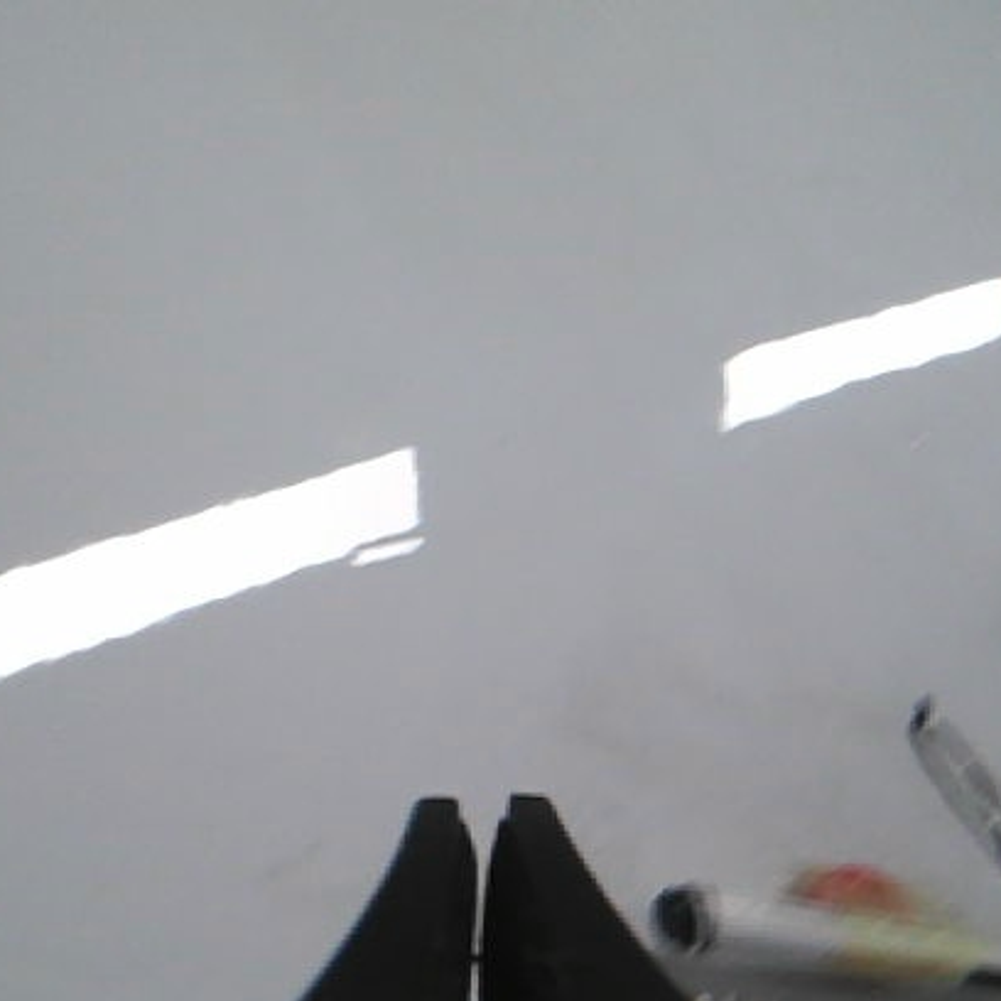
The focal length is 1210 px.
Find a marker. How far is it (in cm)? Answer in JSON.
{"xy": [705, 921], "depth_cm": 31.7}
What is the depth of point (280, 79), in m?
0.420
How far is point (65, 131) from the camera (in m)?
0.382
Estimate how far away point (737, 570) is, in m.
0.382
